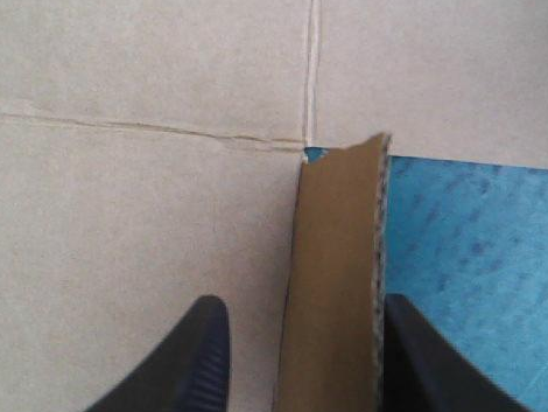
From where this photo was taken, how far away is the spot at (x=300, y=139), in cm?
Roughly 17.9 cm from the viewpoint.
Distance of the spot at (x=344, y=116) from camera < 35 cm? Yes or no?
Yes
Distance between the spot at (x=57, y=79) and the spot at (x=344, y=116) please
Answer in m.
Somewhere around 0.092 m.
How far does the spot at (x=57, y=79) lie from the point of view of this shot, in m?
About 0.186 m from the camera.
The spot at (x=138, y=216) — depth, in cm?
Looks like 19.0 cm.
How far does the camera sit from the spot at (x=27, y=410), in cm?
I'd estimate 20.6 cm.
